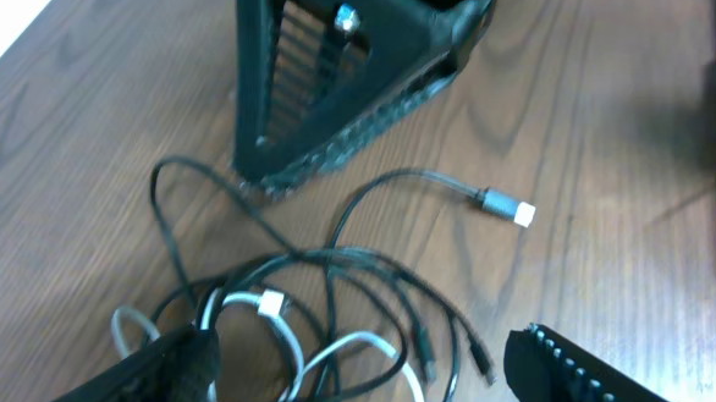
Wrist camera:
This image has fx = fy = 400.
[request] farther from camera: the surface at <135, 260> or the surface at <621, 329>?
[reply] the surface at <135, 260>
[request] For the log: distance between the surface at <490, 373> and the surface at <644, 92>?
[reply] 27.3 cm
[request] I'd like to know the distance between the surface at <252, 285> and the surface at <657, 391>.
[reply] 27.6 cm
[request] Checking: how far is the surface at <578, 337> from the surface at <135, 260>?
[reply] 33.5 cm
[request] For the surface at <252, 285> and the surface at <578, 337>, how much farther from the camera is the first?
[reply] 4.4 cm
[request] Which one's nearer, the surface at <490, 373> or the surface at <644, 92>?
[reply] the surface at <490, 373>
